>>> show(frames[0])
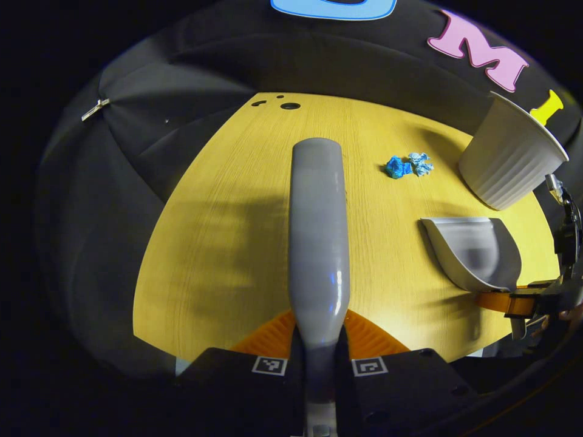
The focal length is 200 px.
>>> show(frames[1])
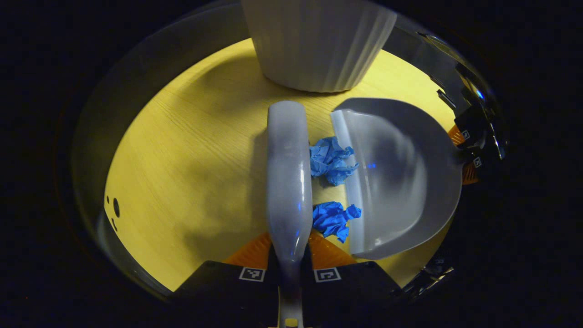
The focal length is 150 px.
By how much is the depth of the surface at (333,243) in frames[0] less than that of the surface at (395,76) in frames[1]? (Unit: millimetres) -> 76 mm
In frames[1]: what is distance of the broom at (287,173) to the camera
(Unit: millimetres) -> 112 mm
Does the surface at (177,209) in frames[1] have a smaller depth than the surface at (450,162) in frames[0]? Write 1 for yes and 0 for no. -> 1
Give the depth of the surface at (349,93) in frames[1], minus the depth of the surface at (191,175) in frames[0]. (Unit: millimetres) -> -138 mm
